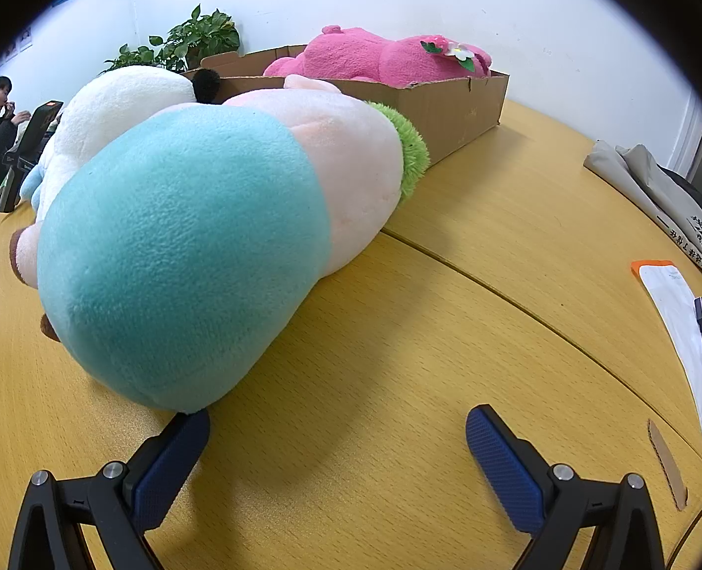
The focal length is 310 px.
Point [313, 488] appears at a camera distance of 3.6 inches.
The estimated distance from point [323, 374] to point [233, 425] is 1.7 inches.
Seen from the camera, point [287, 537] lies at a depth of 3.1 inches.
